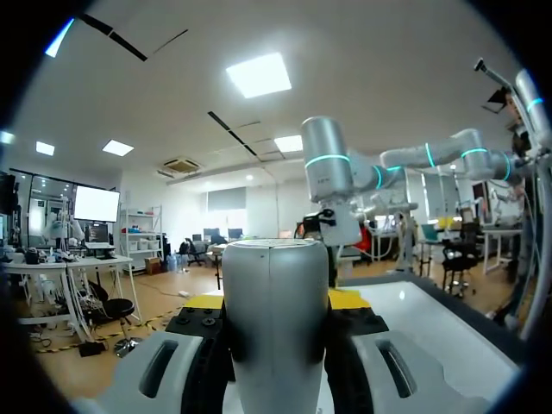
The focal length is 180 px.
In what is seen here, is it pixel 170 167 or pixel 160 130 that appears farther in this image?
pixel 170 167

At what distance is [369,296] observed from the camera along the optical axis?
52.3 centimetres

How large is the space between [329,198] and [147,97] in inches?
97.90

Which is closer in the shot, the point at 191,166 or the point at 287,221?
the point at 191,166

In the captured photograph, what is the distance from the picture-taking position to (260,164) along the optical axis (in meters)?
4.19

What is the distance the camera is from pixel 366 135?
295.0 cm

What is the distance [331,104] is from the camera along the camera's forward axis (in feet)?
7.03

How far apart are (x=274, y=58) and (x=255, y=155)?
259.8 centimetres

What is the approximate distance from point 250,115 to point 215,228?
376.5cm

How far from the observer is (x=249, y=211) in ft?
16.85

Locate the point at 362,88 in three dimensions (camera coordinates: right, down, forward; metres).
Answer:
(1.032, -1.573, 1.728)

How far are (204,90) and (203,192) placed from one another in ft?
14.28

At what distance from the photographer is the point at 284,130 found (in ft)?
9.42

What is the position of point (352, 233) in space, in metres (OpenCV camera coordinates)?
(0.135, 0.037, 0.323)

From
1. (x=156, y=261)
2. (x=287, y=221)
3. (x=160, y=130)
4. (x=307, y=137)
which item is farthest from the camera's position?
(x=287, y=221)

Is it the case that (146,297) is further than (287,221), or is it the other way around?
(287,221)

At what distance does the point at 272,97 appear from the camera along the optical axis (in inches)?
78.68

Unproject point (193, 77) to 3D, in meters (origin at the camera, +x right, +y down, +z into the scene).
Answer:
(-0.940, -1.476, 1.398)

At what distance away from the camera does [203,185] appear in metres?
5.08

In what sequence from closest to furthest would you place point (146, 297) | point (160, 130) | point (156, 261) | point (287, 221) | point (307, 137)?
point (307, 137) < point (146, 297) < point (160, 130) < point (156, 261) < point (287, 221)

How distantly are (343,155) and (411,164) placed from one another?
482 millimetres

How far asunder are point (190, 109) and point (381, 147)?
3658 mm

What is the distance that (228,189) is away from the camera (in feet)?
17.49
